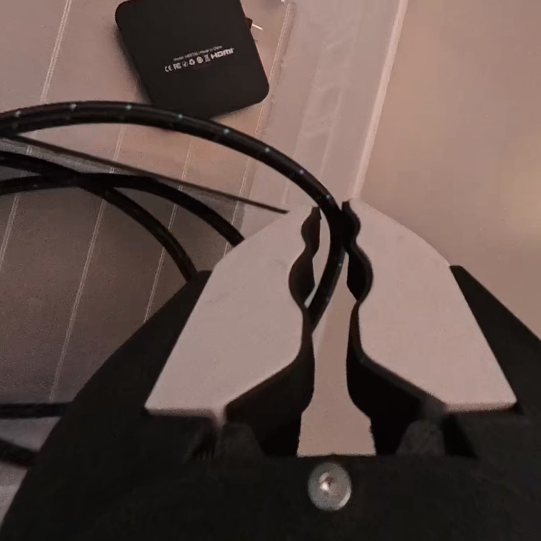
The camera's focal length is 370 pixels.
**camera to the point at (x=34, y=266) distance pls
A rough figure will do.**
8 inches.

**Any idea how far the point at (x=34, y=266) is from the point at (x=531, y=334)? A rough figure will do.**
9 inches.

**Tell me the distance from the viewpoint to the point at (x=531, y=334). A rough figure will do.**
3 inches.

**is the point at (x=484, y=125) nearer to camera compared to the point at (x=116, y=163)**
No.

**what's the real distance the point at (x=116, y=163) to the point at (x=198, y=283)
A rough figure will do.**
6 inches.

